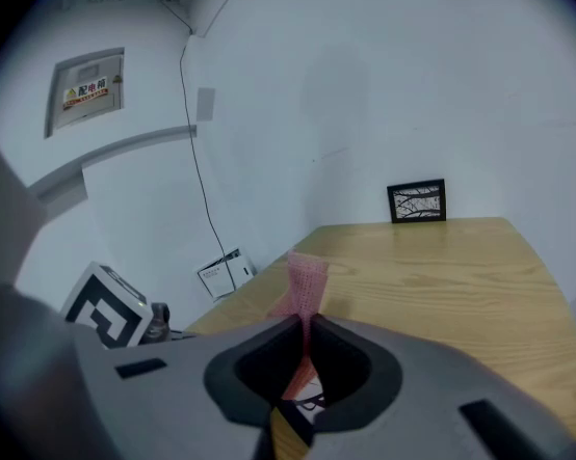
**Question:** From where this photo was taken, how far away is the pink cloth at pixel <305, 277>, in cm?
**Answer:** 10.5 centimeters

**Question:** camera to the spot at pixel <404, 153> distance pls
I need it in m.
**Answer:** 0.307 meters

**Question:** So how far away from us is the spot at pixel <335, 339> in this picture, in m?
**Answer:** 0.069 meters

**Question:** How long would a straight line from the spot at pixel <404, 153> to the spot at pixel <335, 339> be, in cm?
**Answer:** 43.5 centimeters

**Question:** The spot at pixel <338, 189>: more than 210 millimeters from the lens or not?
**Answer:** Yep

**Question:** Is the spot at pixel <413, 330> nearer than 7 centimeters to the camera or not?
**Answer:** Nope

